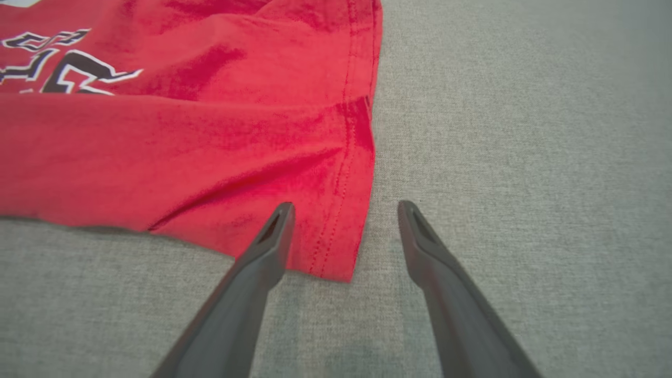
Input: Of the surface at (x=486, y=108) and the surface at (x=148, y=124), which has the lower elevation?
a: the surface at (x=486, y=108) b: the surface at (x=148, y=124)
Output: a
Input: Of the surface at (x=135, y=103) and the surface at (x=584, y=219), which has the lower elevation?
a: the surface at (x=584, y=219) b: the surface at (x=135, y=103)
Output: a
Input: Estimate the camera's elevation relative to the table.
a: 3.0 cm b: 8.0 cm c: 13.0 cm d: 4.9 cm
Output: c
